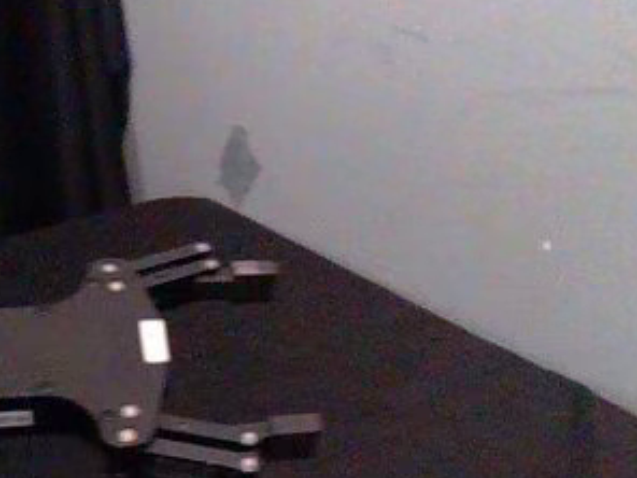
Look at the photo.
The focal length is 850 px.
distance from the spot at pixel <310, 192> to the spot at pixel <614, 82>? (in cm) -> 28.2 cm
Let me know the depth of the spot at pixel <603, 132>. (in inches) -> 18.7 in
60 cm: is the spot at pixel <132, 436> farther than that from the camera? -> No
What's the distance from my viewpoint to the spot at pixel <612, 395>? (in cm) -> 50.6 cm
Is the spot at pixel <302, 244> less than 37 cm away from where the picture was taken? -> No
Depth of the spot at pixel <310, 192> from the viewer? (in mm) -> 695 mm
